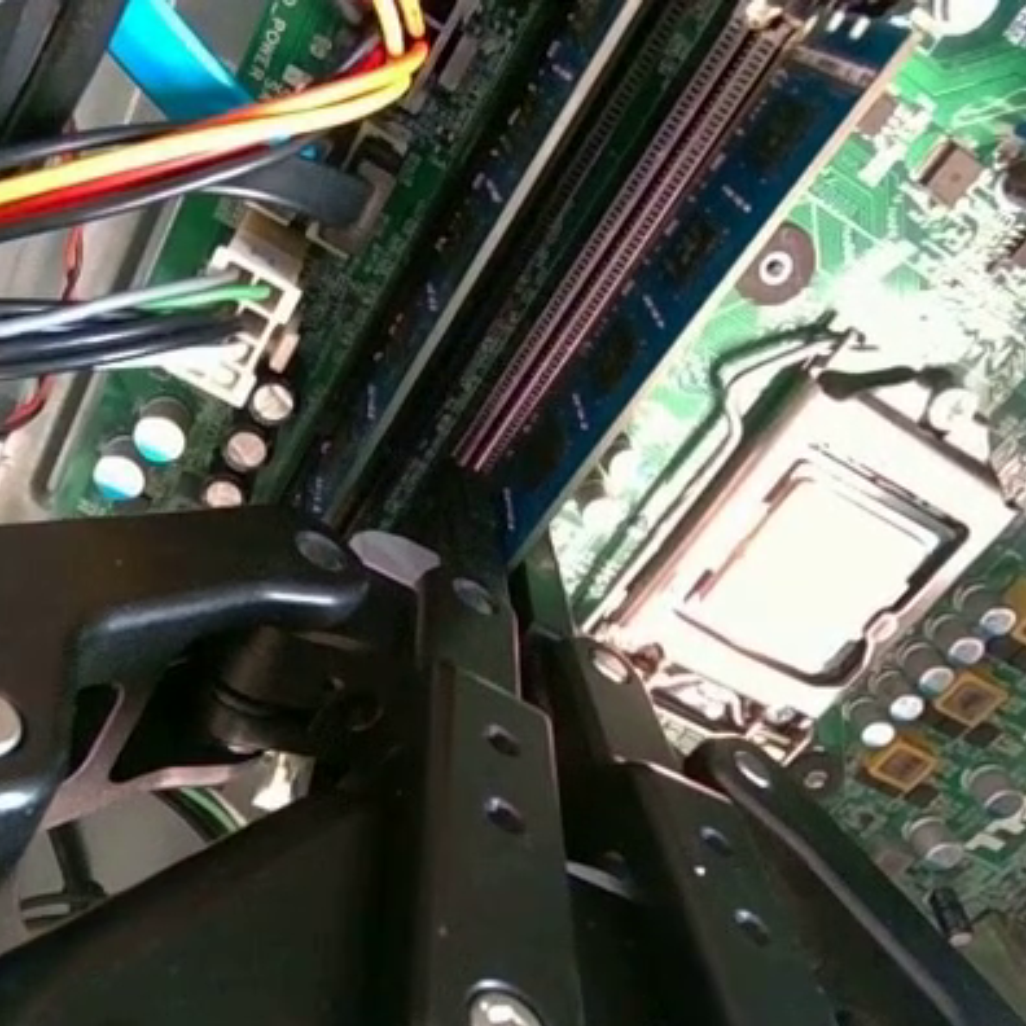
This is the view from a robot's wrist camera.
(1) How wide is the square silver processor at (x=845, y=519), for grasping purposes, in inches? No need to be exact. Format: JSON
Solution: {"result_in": 2}
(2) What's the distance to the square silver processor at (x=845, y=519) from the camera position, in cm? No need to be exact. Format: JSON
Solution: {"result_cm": 17}
